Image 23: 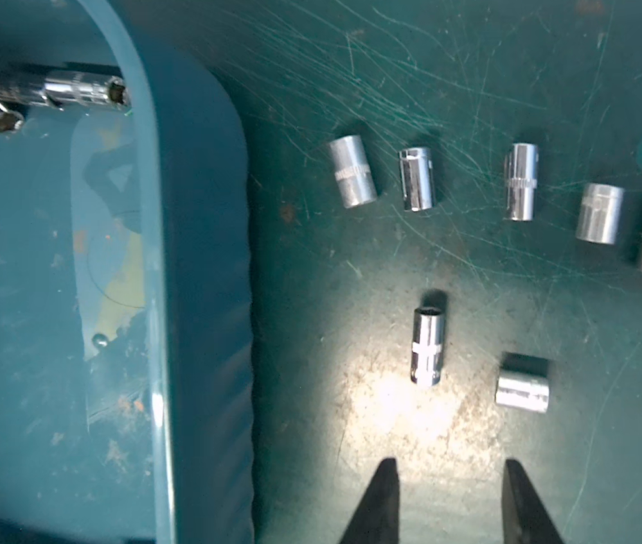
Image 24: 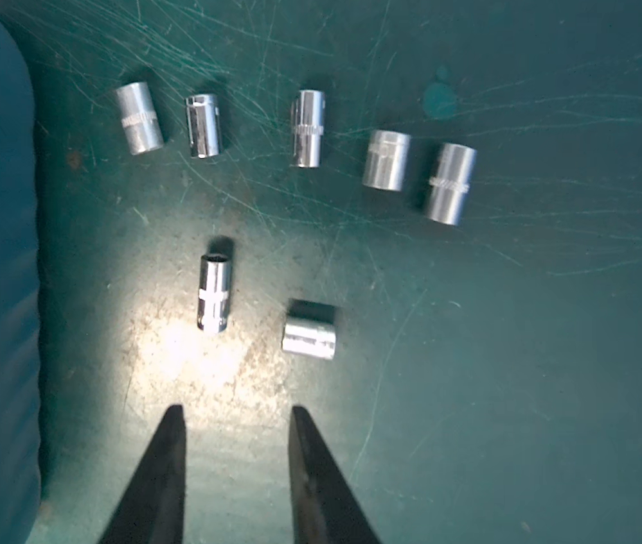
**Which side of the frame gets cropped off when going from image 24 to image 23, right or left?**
right

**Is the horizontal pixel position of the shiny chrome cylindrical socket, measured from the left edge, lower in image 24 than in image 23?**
yes

